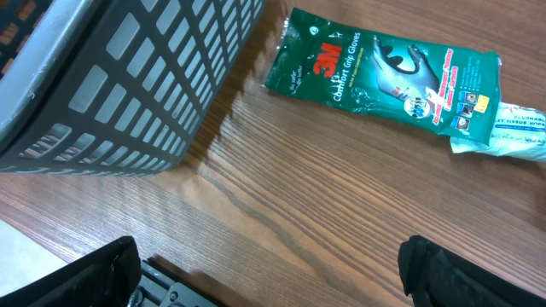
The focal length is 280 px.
Question: Is the pointing axis of your fingers within 44 millimeters of the grey slatted basket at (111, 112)?
Answer: No.

Question: fingers to the green packet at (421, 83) how far
Answer: 359 millimeters.

Question: After going 43 millimeters forward, am I still short of the grey slatted basket?
Answer: Yes.

